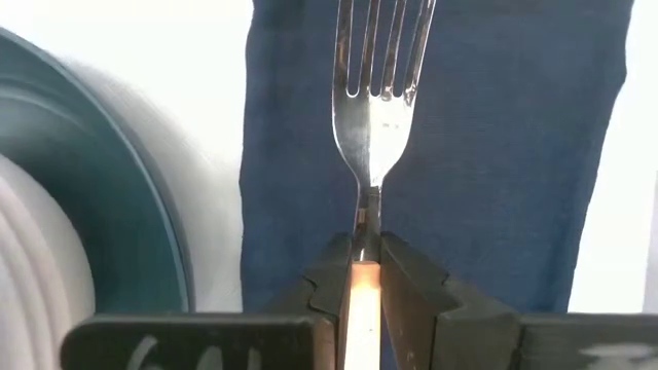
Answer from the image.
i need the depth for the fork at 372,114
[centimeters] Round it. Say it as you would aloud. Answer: eleven centimetres
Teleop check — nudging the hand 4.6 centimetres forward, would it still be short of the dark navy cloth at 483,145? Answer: no
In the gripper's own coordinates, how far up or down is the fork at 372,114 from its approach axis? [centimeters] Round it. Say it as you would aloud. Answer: up: four centimetres
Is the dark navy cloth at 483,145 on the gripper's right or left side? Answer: right
